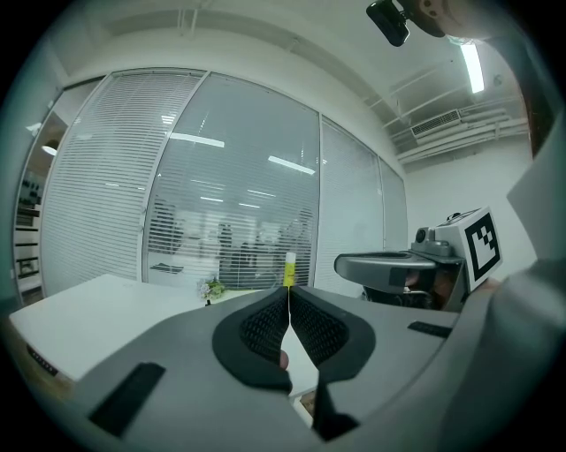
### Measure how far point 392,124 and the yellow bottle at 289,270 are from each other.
3.273 meters.

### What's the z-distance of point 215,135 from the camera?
0.679 meters.

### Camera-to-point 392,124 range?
1.826 meters.

